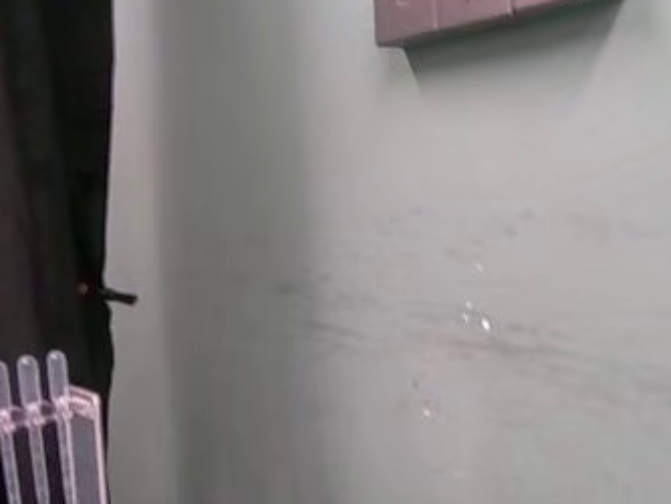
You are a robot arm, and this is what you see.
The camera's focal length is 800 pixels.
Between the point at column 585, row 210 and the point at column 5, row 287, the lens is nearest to the point at column 585, row 210.
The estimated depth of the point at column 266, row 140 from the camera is 43.4 in.
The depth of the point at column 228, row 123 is 46.0 in.
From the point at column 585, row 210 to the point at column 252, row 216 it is 20.8 in.
